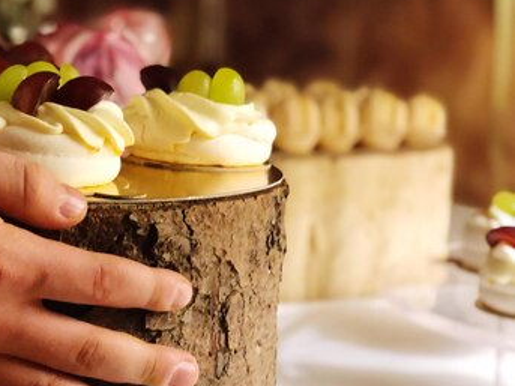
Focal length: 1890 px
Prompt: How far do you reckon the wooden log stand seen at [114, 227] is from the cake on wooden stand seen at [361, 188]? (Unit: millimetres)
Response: 382 mm.

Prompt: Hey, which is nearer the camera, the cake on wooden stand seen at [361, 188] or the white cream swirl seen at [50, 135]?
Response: The white cream swirl.

